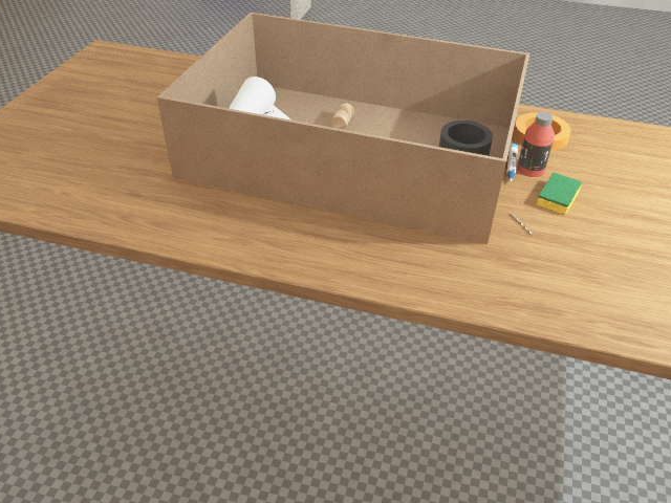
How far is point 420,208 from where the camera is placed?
1.07 metres

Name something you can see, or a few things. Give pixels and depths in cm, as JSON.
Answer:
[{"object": "cup", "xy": [254, 96], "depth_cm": 119.8}, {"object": "sponge", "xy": [559, 193], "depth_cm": 114.5}, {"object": "marker", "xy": [512, 161], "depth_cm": 123.1}, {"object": "cylinder", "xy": [343, 116], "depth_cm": 131.8}]

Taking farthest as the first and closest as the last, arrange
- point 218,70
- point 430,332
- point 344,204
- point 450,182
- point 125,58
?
1. point 430,332
2. point 125,58
3. point 218,70
4. point 344,204
5. point 450,182

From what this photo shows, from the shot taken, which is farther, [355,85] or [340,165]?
[355,85]

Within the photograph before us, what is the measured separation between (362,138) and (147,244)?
40.1cm

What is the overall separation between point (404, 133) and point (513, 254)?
1.323ft

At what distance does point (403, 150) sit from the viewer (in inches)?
39.60

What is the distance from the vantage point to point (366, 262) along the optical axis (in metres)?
1.04

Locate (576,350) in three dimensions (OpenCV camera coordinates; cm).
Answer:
(35.3, 14.5, 91.8)

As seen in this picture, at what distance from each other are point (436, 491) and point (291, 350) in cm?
60.7

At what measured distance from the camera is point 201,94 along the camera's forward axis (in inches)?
48.55

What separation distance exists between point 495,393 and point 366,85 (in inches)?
38.93

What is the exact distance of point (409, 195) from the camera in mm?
1060

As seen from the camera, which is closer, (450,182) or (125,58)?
(450,182)

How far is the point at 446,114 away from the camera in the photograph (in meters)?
1.38

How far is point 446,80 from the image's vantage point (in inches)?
52.26

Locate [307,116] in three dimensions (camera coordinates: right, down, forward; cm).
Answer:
(-6.0, -29.4, 137.6)

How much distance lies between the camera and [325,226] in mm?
1106
